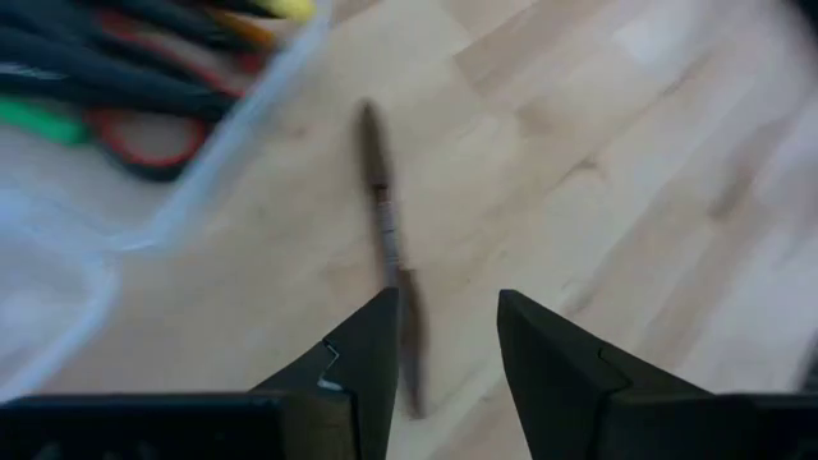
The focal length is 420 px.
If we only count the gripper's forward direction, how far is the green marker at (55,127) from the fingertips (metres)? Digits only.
0.055
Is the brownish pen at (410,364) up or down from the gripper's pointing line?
down
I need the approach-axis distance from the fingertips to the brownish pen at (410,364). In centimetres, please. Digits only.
4.9
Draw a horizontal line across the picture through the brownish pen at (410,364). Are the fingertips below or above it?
above
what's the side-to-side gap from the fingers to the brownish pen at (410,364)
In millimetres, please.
left by 11
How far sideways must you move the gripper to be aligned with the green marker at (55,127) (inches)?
left by 5.5
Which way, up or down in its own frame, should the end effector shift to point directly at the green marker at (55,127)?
up
